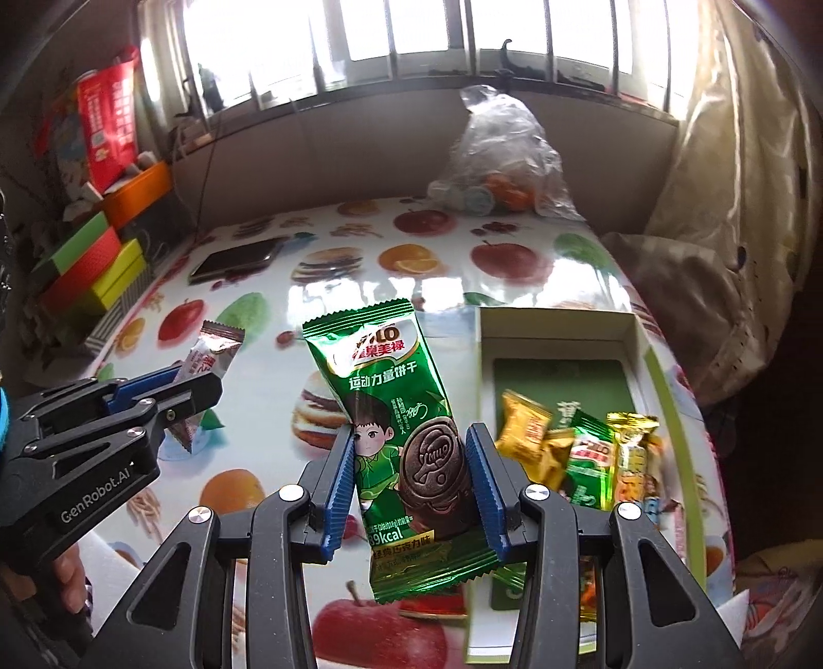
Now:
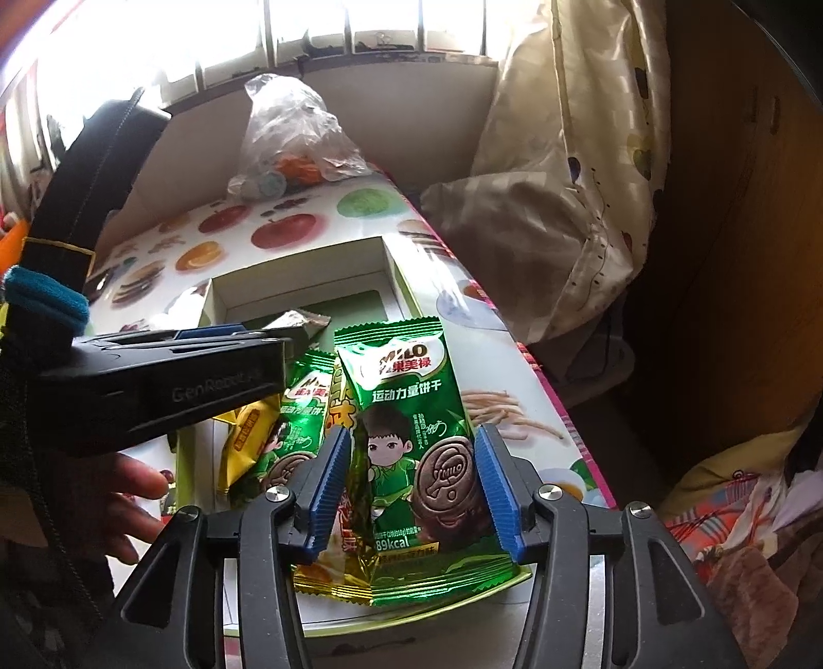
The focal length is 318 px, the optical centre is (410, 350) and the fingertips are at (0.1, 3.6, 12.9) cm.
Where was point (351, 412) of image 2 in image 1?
[640, 483]
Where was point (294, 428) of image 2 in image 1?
[580, 487]
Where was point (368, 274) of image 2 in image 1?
[608, 341]
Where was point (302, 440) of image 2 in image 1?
[587, 498]
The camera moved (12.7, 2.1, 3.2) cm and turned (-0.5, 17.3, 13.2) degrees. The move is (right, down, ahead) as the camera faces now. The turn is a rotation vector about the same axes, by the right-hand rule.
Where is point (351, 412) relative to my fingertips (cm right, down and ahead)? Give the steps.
Same point in image 1: (640, 483)
Lens distortion: too large to triangulate
Depth by eye ≈ 13.6 cm
Right of the camera = (x - centre x) * depth / focal length = (351 - 410) * 13.6 / 318 = -2.5 cm
Down from the camera = (y - centre y) * depth / focal length = (412 - 350) * 13.6 / 318 = 2.7 cm
From the fingertips = (right, down, depth) - fingertips = (-2.5, 2.7, 13.6) - (0.1, 3.6, 12.9) = (-2.6, -0.9, 0.7) cm
Between the fingers? maybe
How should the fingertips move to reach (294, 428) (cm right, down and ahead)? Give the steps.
Same point in image 1: (580, 487)
Lens distortion: too large to triangulate
Depth by eye ≈ 15.4 cm
Right of the camera ≈ -6.0 cm
Down from the camera ≈ 4.1 cm
From the fingertips = (right, down, depth) - fingertips = (-6.0, 4.1, 15.4) - (0.1, 3.6, 12.9) = (-6.1, 0.5, 2.5) cm
Between the fingers? no
